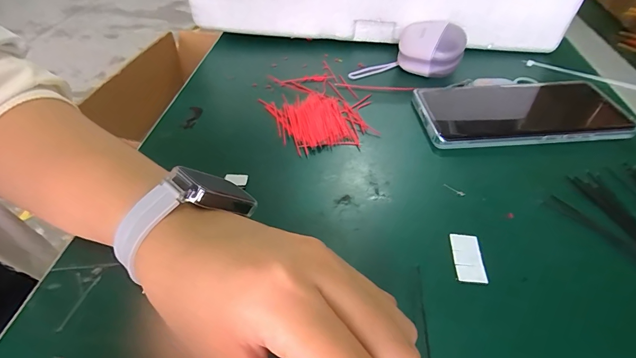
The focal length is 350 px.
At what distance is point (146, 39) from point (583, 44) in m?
2.018

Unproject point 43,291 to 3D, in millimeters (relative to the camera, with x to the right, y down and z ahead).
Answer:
(-141, 58, 180)

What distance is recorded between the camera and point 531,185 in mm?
240

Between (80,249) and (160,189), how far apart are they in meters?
0.083

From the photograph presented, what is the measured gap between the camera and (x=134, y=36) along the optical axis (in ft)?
6.212

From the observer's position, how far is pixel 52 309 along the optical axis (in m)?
0.173

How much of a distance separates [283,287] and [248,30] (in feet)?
1.093

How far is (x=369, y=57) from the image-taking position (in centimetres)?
36.2

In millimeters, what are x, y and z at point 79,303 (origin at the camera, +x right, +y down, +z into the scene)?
(-120, 63, 177)

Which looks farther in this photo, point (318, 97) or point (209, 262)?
point (318, 97)

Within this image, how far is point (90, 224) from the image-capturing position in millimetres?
168

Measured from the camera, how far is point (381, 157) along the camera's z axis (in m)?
0.262

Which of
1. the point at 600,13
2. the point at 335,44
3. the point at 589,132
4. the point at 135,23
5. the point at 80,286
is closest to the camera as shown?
the point at 80,286

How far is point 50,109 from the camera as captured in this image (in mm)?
223

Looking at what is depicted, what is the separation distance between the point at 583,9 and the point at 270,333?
23.61 inches

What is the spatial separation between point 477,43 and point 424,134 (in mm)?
168

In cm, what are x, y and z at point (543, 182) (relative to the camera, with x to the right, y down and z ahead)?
(15.5, 0.3, 24.2)

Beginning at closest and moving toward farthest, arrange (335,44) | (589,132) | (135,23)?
(589,132) < (335,44) < (135,23)

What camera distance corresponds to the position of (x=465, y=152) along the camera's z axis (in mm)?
263

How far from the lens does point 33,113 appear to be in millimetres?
216

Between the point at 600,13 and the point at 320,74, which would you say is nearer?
the point at 320,74

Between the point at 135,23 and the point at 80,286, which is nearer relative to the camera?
the point at 80,286

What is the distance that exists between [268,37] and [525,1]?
0.254 metres
